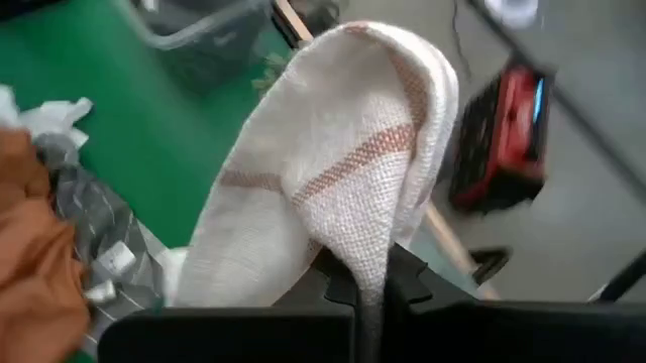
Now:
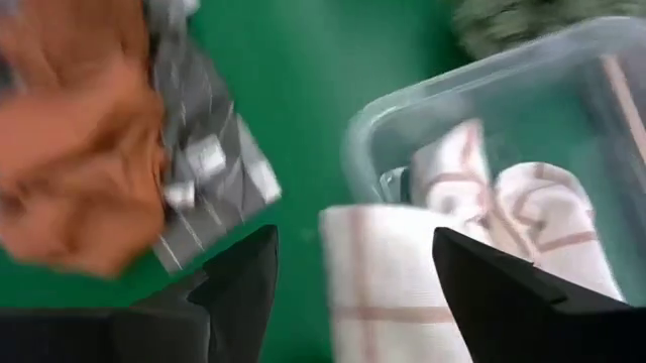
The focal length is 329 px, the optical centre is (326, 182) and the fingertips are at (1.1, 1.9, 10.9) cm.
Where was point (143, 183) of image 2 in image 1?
[67, 292]
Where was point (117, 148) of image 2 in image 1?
[38, 271]
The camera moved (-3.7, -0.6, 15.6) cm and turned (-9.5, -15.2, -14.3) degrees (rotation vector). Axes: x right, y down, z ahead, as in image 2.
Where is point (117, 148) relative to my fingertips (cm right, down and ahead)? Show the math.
Match in image 1: (38, 271)
Lens distortion: small
With the camera's turn undone = (38, 271) rotated by (9.5, 15.2, 14.3) degrees = (163, 154)
Disparity in x = 163 - 117 = 46 px
Pixels from centre = 163 - 326 = -163 px
Depth = (focal length * move right - pixels from centre * move ahead) / disparity = (329 * (-3.7) - (-163) * 15.6) / 46 = (-1217.3 - (-2542.8)) / 46 = 1325.5 / 46 = 28.8 cm
Right of the camera: about -18.6 cm
Down from the camera: about -3.0 cm
From the fingertips = (right, down, depth) - fingertips = (-18.6, -3.0, 28.8) - (1.1, 1.9, 10.9) = (-19.7, -4.9, 17.9) cm
If I closed now, would that point be between the fingertips? no
